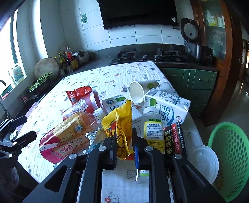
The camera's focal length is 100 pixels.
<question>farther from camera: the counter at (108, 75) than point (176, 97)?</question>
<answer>yes</answer>
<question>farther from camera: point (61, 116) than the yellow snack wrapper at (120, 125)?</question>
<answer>yes</answer>
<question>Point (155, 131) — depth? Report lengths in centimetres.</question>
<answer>15 centimetres.</answer>
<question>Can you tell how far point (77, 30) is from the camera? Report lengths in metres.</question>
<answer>0.87 metres.</answer>
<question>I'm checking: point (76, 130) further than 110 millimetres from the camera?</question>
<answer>yes</answer>
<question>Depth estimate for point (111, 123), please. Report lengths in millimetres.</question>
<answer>It's roughly 118 millimetres from the lens.</answer>
